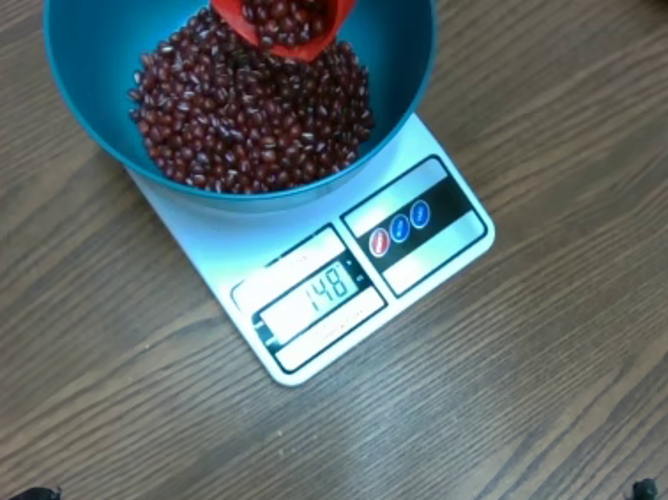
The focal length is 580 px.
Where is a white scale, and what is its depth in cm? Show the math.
Pixel: (317, 267)
Edge pixels: (208, 284), (427, 131)
Apparent size = sqrt((427 - 208)^2 + (284 - 131)^2) = 267 px
Physical size: about 15.0 cm
Depth = focal length * physical size / apparent size = 580 * 15.0 / 267 = 32.6 cm
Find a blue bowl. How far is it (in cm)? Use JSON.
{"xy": [101, 32], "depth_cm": 27.0}
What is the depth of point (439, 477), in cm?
31.9
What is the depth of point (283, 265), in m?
0.311
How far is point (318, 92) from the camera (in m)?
0.293
